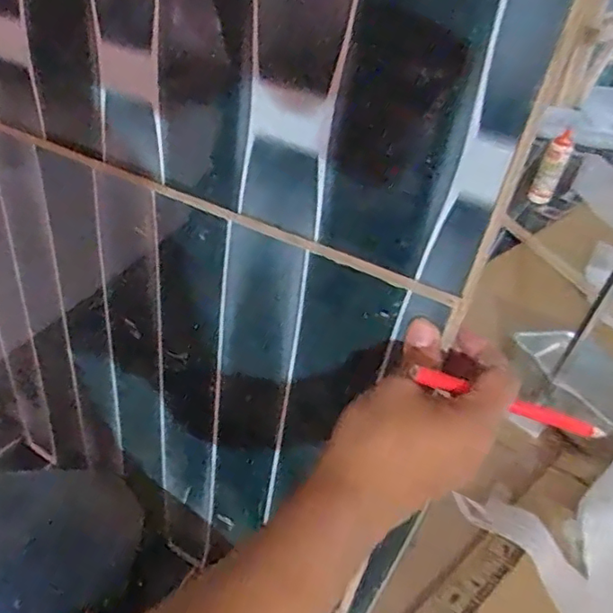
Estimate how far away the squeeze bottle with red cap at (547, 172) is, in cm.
144.1
